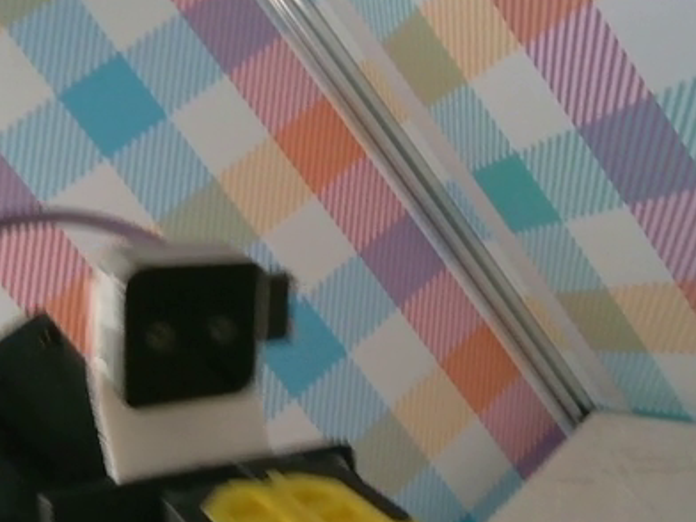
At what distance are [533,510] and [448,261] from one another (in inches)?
12.39

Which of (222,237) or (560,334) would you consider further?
(560,334)

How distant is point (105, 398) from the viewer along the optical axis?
0.593 feet

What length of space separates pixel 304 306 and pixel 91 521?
665 millimetres

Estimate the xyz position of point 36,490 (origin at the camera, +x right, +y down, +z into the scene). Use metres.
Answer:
(-0.109, 0.081, 0.229)

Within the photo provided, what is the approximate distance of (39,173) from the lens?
0.73 metres

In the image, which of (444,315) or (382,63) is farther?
(444,315)

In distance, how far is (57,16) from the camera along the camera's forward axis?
761 mm

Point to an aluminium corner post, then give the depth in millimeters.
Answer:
(380, 125), 871 millimeters

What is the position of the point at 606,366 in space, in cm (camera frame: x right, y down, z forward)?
(30.6, 12.8, 86.2)

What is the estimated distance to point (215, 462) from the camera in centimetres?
19.4

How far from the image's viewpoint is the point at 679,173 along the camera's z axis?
24.17 inches

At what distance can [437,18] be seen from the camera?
2.342 ft

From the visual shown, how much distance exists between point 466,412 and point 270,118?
0.44m

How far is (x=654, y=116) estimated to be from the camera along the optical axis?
0.60 metres

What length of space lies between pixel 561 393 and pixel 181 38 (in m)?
0.65

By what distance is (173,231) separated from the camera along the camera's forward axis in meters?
0.78

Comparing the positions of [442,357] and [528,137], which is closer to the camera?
[528,137]
